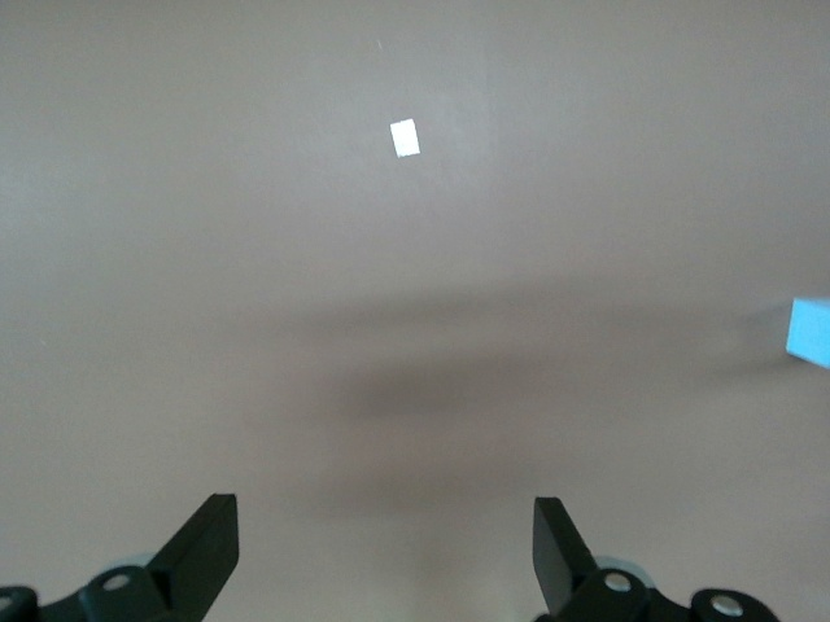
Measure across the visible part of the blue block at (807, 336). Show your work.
Physical span ≈ 6.9 cm
Endpoints: (807, 298), (807, 362)
Span in pixels = 362 - 298 = 64 px
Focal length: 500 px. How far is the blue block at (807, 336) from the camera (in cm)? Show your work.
Depth = focal length × physical span / span in pixels = 500 × 6.9 / 64 = 53.9 cm
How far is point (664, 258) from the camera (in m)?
0.537
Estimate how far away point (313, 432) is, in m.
0.596
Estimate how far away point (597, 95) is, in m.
0.497
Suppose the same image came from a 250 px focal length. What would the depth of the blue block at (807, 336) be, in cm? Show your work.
Depth = focal length × physical span / span in pixels = 250 × 6.9 / 64 = 27.0 cm
